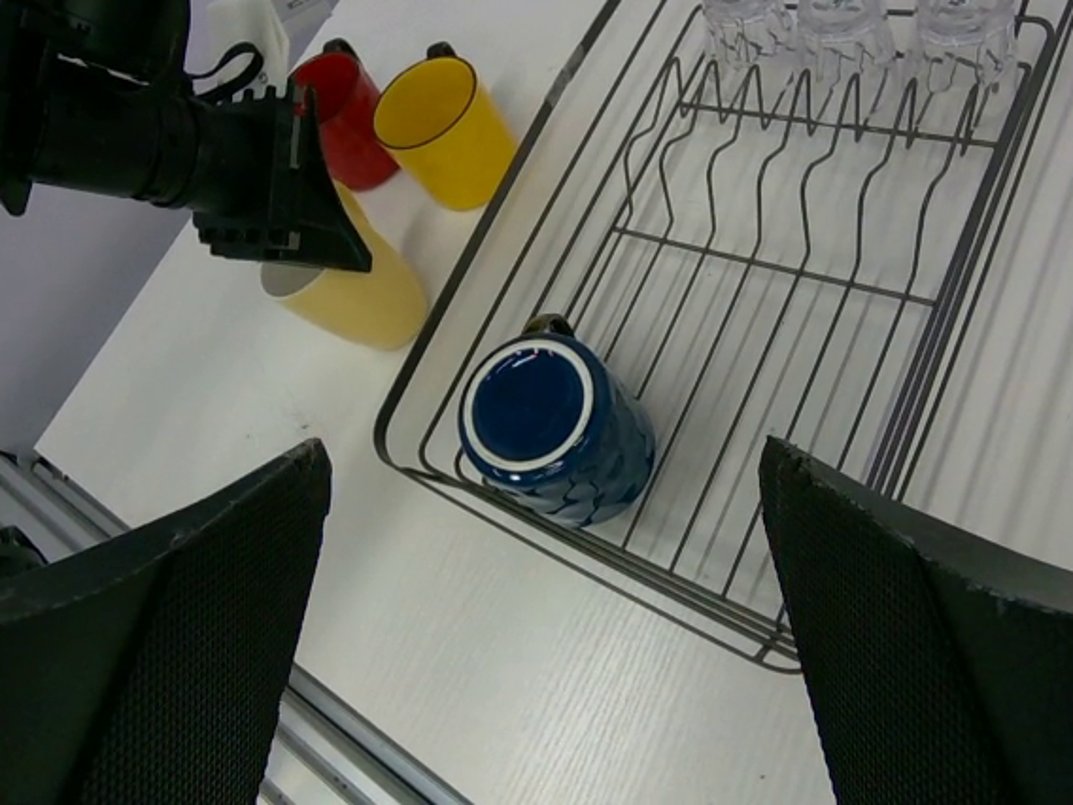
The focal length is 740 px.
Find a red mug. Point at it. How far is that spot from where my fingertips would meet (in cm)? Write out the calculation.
Where the fingertips would meet: pixel (540, 456), depth: about 14.9 cm
Red mug: pixel (357, 163), depth: about 62.1 cm
Forward = object depth - fingertip depth = 62.1 - 14.9 = 47.2 cm
Right of the fingertips: about -16.0 cm
Down from the fingertips: about -18.1 cm
Distance = sqrt(forward^2 + right^2 + down^2) = sqrt(47.2^2 + (-16.0)^2 + (-18.1)^2) = 53.0 cm
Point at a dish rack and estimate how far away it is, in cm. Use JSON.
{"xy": [769, 256], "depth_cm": 46.7}
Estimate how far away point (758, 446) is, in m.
0.42
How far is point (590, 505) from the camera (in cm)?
39.2
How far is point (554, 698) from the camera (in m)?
0.41
